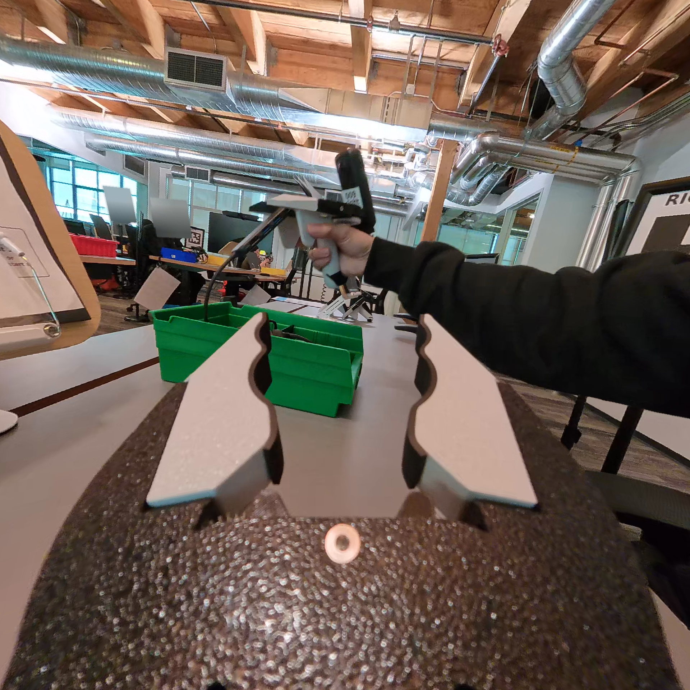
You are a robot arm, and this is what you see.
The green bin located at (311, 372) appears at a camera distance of 14.9 inches.
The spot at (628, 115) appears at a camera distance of 118.4 inches.
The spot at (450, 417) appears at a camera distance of 3.1 inches.
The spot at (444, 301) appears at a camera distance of 16.4 inches.
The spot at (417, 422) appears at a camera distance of 3.0 inches.
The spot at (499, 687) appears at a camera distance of 1.4 inches.
